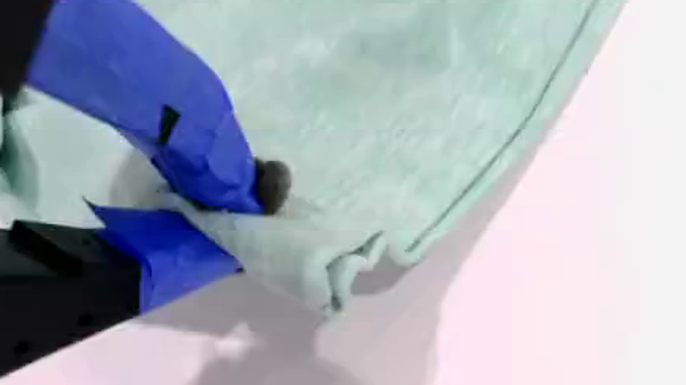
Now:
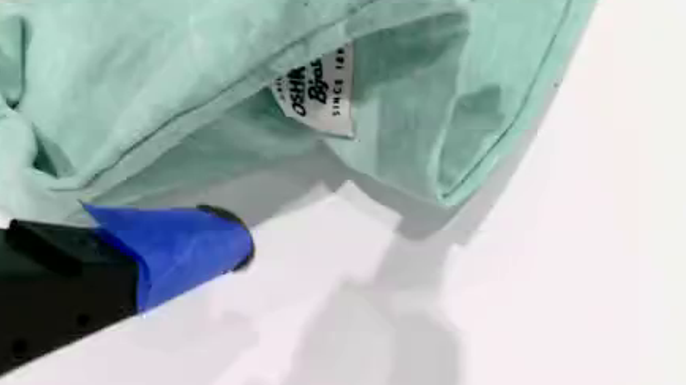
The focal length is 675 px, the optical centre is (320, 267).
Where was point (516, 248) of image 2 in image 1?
[510, 263]
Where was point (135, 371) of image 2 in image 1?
[107, 343]
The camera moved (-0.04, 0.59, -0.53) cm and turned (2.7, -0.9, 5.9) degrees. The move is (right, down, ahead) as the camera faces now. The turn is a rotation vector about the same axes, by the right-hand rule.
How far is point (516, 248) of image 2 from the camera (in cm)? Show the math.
Match in image 1: (510, 263)
Lens distortion: small
Corrected for the turn = (510, 263) rotated by (-2.7, 0.9, -5.9) degrees = (522, 275)
Shift in y = 275 − 248 = 27 px
Pixels from centre = 275 − 267 = 8 px
Depth = (focal length × move down − pixels from centre × move ahead) ÷ shift = (675 × 0.59 − 8 × (-0.53)) ÷ 27 = (398.25 − (-4.24)) ÷ 27 = 402.49 ÷ 27 = 14.9 cm
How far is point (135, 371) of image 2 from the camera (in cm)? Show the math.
Match in image 1: (107, 343)
Lens distortion: too large to triangulate
Depth by eye ≈ 21.1 cm
